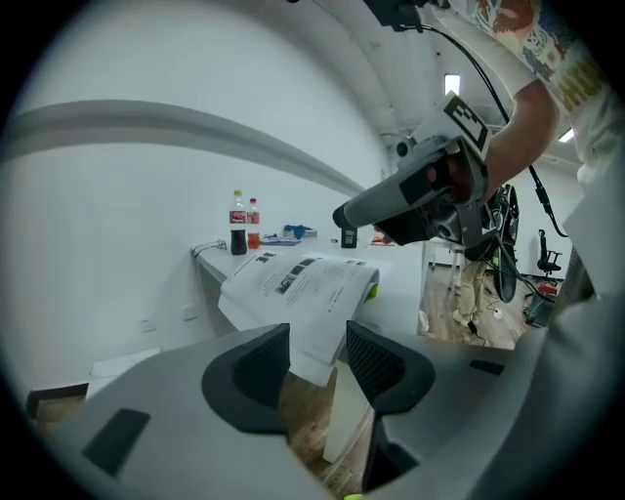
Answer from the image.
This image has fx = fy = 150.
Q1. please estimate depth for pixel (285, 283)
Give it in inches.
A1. approx. 8.4 in

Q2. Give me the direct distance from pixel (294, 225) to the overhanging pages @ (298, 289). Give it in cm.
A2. approx. 119.0 cm

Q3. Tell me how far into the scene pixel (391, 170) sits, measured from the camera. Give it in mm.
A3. approx. 3488 mm

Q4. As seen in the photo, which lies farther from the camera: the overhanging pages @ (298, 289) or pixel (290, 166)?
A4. pixel (290, 166)

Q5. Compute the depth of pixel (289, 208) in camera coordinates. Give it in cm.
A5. approx. 127.5 cm

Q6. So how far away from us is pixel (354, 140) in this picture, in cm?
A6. approx. 180.3 cm

